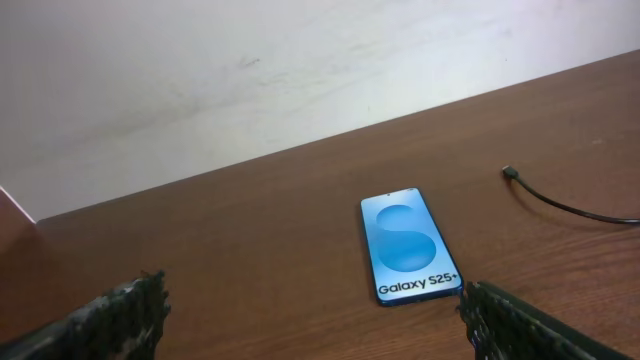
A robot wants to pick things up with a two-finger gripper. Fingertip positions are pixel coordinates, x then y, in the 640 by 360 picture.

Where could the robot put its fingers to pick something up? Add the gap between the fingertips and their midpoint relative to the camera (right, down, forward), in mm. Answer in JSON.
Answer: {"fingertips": [[361, 248], [446, 231]], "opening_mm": 90, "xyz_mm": [87, 62, 341]}

